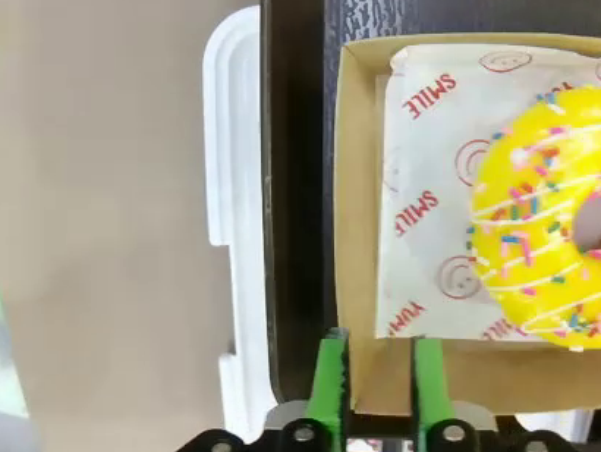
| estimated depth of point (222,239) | 410 mm |
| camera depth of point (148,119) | 421 mm |
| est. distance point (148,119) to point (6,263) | 221 mm |
